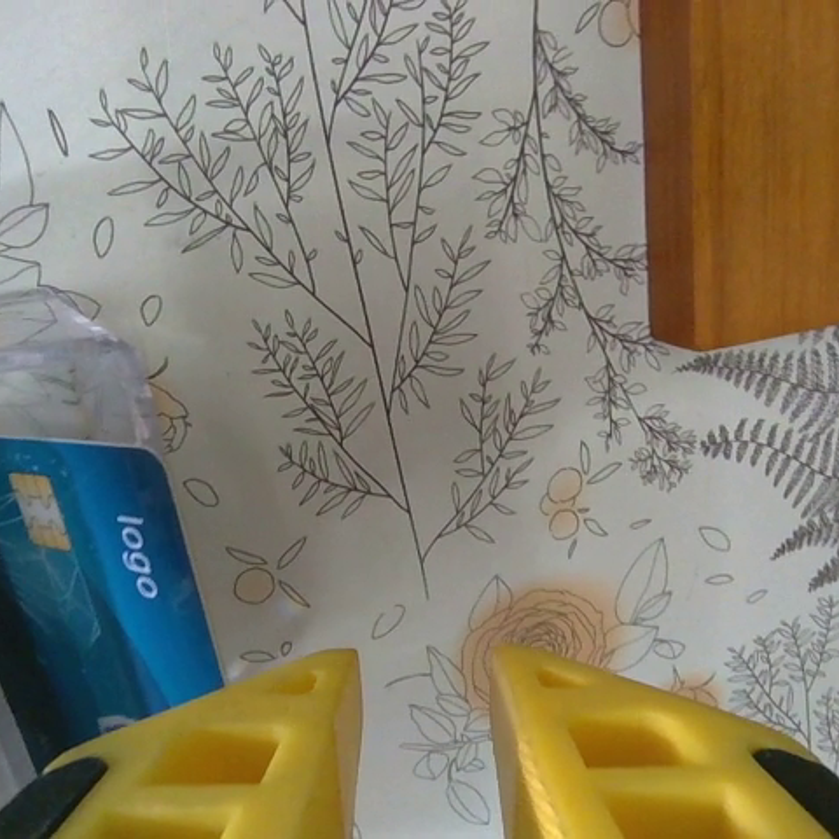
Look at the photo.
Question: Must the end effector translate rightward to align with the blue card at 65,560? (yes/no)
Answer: No.

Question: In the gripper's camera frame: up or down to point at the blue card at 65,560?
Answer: Up.

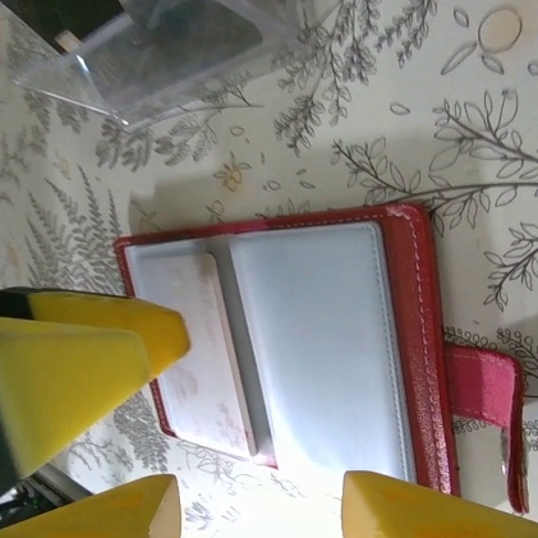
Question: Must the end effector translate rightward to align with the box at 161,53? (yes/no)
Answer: No.

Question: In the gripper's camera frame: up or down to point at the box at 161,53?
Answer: Up.

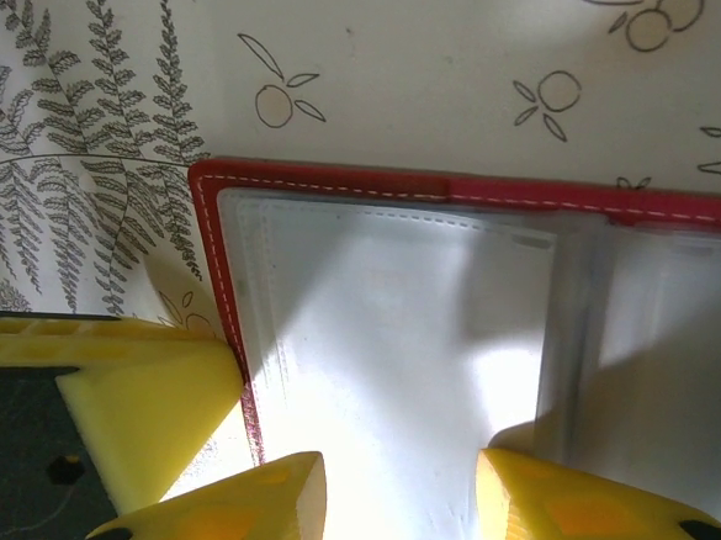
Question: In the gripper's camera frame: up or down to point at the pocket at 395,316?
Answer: Up.

